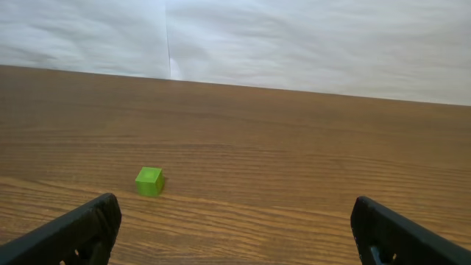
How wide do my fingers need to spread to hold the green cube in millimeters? ~36 mm
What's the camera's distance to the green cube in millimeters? ~307 mm
